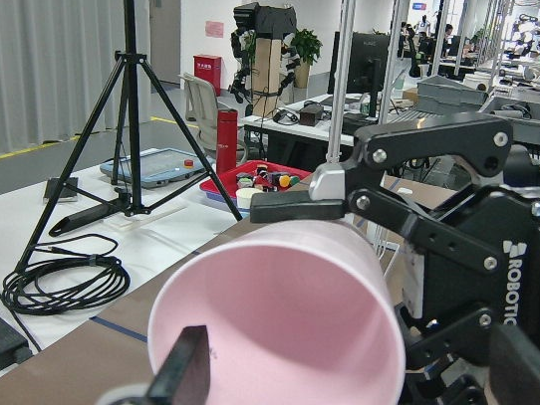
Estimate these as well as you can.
Q1. how far do the fingers have to go forward to get to the pink cup
[centimeters] Leave out the unit.
A1. 4.6

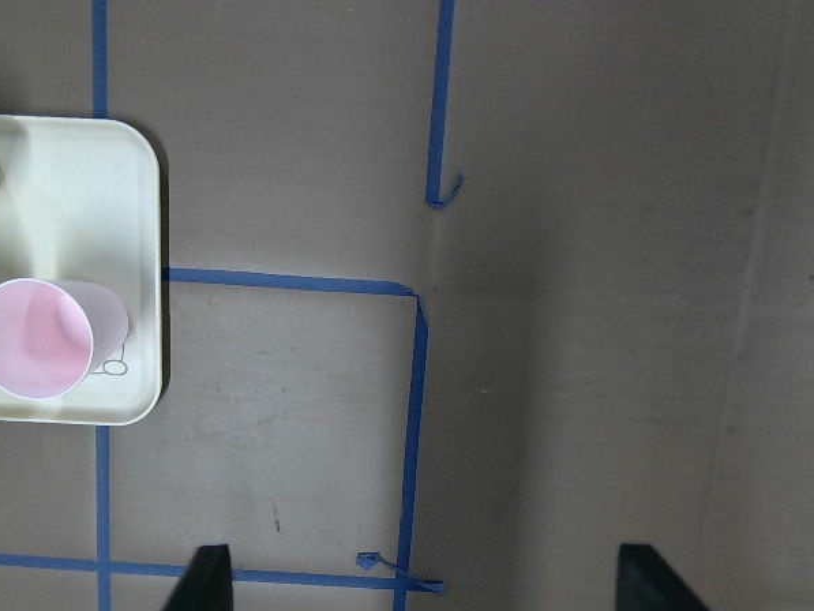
Q2. how far do the fingers have to go forward to get to the paper cup at (42, 333)
[centimeters] Leave out the unit.
A2. 29.6

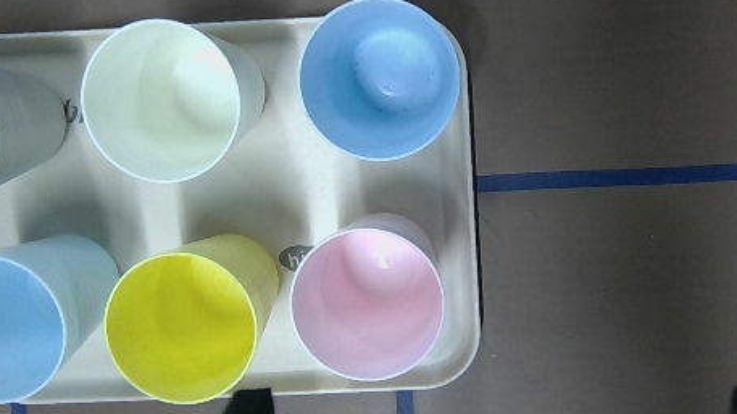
Q3. how far do the fingers have to go forward to get to the pink cup at (366, 300)
[centimeters] Leave out the unit.
A3. 27.4

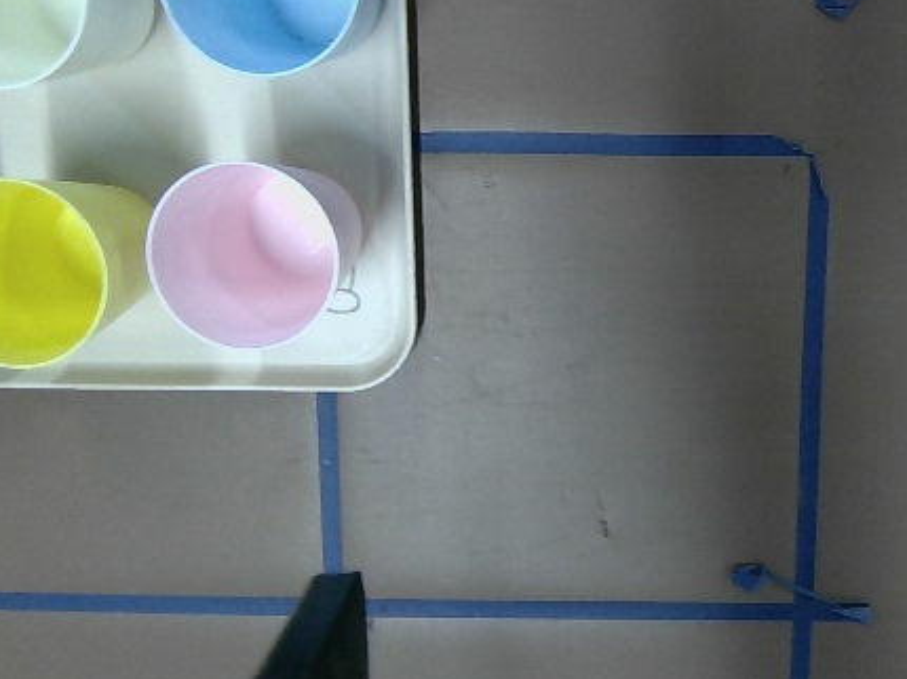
Q4. how far do the fingers have to go forward to get to the paper cup at (30, 262)
[centimeters] Leave out the unit.
A4. 28.4

